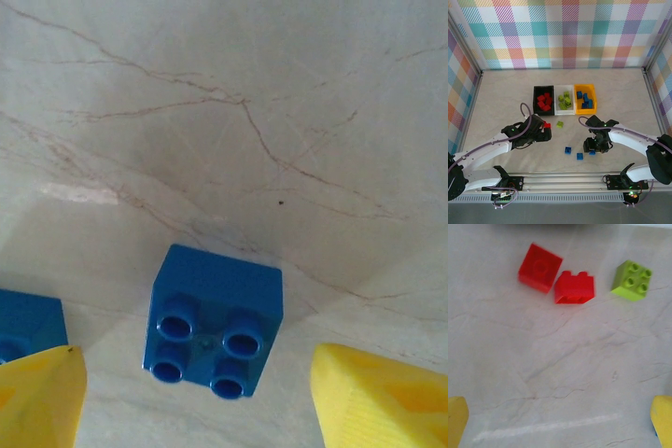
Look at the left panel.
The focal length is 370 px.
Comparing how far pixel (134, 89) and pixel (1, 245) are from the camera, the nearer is pixel (134, 89).
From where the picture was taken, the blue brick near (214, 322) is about eighty-eight millimetres away.
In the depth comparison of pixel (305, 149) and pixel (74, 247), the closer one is pixel (305, 149).
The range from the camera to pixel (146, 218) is ninety-nine millimetres.
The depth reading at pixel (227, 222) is ninety-six millimetres.
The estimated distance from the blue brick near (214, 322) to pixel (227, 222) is twenty-six millimetres.
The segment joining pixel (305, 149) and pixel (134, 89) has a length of forty-two millimetres.
